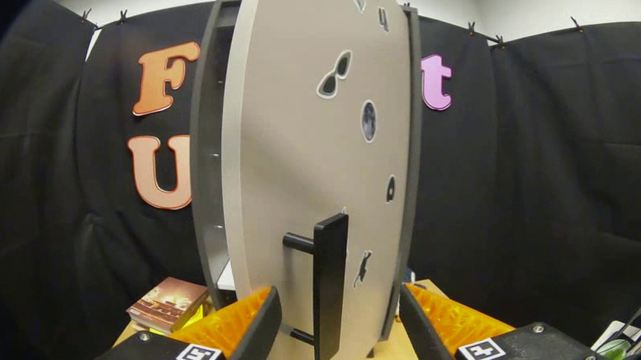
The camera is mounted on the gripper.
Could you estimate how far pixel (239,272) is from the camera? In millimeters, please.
That's 144 mm.
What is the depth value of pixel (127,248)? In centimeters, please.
83.5 cm, roughly.
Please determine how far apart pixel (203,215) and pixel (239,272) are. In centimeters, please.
Straight line: 30.1 cm.
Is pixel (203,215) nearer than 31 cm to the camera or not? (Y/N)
N
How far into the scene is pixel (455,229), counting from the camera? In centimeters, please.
It's about 102.8 cm away.
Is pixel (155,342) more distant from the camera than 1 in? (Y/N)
Y
